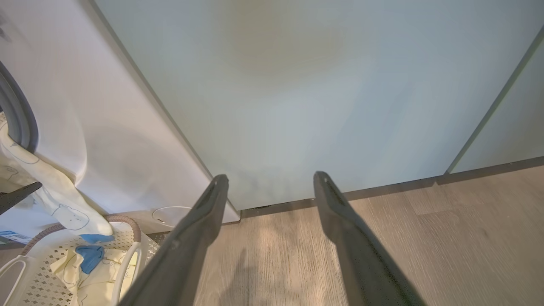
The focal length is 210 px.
- the surface at x=173, y=106 observed depth: 223 millimeters.
- depth to the white washing machine at x=106, y=128: 238 millimeters.
- lens-to-surface at x=159, y=71 distance: 194 millimeters.
- camera depth of the pale green cabinet door at x=318, y=85: 223 millimeters.
- the surface at x=104, y=107 range from camera: 216 millimeters.
- range to the surface at x=247, y=249: 453 millimeters.
- camera proximity the surface at x=420, y=81 vs the surface at x=208, y=55: The surface at x=208, y=55.
